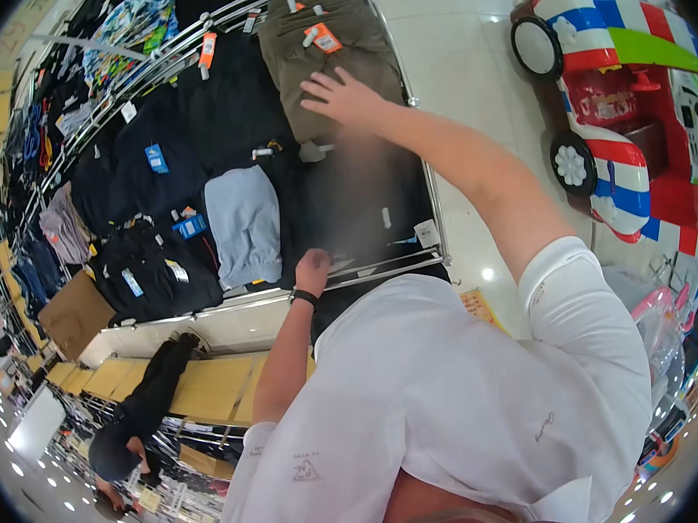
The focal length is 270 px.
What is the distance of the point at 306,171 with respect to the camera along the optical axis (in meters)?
0.62

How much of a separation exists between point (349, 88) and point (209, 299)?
25.92 inches

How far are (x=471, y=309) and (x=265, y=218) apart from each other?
1265 mm

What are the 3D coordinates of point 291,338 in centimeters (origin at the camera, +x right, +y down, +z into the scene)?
(-10.7, 14.4, 47.9)

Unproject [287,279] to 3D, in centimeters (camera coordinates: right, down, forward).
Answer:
(-15.4, 4.6, 66.9)

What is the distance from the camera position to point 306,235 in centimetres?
67.1

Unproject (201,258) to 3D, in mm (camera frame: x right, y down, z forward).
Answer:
(-406, -6, 665)

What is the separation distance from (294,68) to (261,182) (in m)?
0.25

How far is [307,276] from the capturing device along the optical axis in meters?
0.56

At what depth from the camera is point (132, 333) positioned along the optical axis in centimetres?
211.5

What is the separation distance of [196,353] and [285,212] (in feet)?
7.66

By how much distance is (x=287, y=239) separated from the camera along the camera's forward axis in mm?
627

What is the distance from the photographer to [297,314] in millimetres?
499

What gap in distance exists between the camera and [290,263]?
67.1 cm

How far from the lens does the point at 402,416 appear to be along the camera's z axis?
0.22 meters

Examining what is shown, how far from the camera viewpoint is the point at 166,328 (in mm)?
1959
